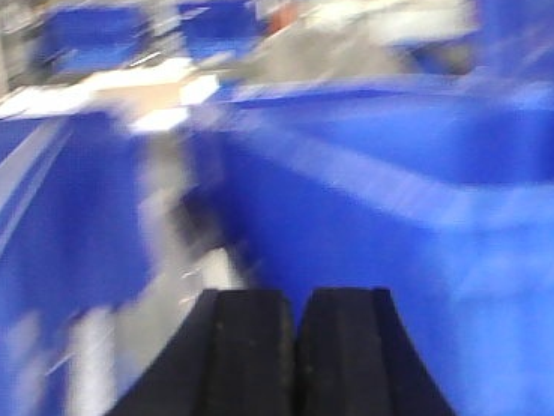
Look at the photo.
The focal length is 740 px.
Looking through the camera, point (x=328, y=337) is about 0.100 m away.
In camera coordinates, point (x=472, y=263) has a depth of 0.269 m.
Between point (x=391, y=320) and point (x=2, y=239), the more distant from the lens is point (x=2, y=239).
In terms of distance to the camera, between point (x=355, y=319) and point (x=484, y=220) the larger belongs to point (x=484, y=220).
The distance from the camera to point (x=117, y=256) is 0.644 m.
